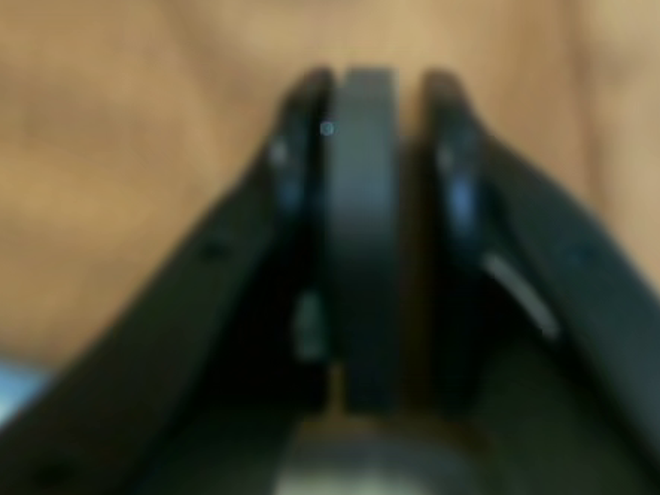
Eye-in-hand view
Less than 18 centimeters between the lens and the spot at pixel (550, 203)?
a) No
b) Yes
b)
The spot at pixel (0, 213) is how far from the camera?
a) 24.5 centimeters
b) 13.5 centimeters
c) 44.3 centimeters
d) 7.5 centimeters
b)
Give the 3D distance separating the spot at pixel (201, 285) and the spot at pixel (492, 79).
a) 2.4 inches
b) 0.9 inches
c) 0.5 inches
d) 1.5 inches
a)
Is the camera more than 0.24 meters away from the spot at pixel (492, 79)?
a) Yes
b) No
b)
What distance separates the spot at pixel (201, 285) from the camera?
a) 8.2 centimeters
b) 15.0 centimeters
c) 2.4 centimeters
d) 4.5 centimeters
a)
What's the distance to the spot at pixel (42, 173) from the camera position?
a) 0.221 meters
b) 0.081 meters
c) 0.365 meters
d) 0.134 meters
d)
